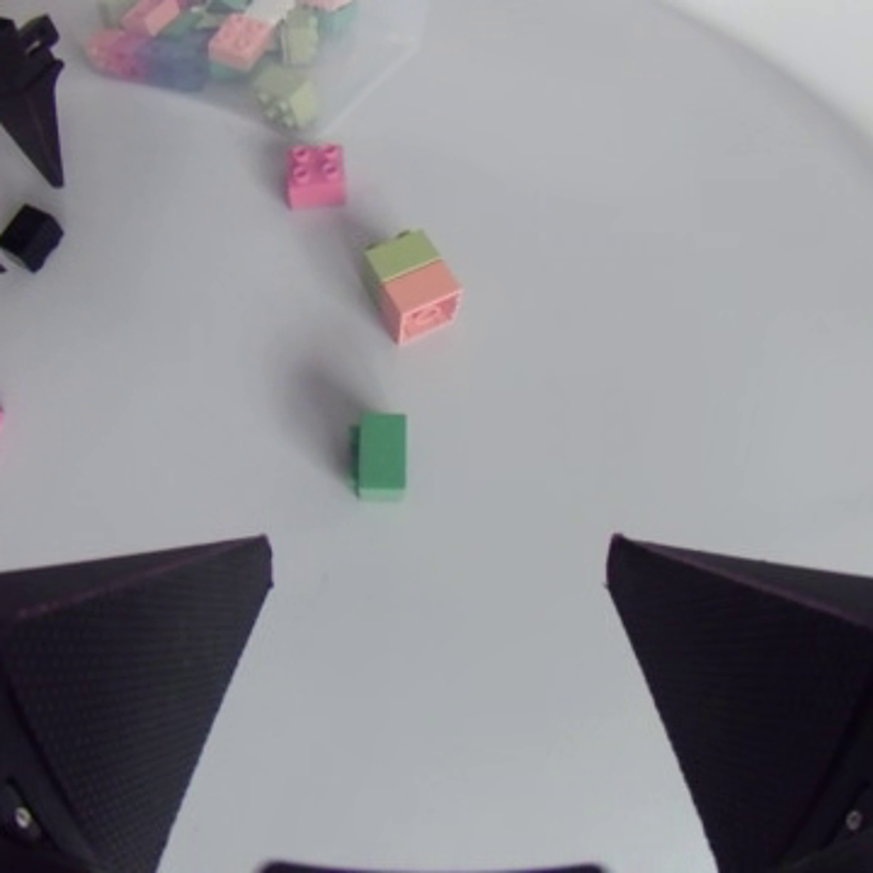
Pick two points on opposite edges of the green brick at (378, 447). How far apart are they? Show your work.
Physical size: about 3.4 cm
Edge pixels: (378, 413), (378, 498)
Size in pixels = 498 - 413 = 85 px
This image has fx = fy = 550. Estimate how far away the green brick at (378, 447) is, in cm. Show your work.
Distance = focal length * physical size / size in pixels = 550 * 3.4 / 85 = 22.0 cm
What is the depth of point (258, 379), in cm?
25.4
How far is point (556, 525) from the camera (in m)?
0.249
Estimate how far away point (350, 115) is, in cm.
31.6
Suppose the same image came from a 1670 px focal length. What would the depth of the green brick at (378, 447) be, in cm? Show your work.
Distance = focal length * physical size / size in pixels = 1670 * 3.4 / 85 = 66.8 cm
